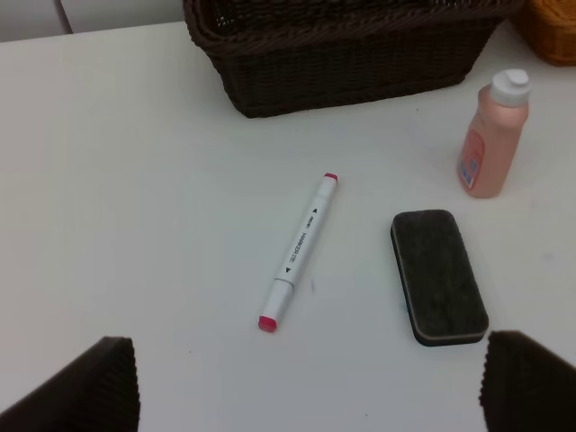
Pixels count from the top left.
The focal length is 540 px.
The range from the camera to the marker @ [297, 251] is 45.1 centimetres.
The camera sees the dark basket @ [341, 49] at a depth of 49.2 centimetres.
Relative to the camera, the pink bottle @ [491, 138] sits at a depth of 43.1 centimetres.
In reality, the pink bottle @ [491, 138] is 4.0 centimetres wide.
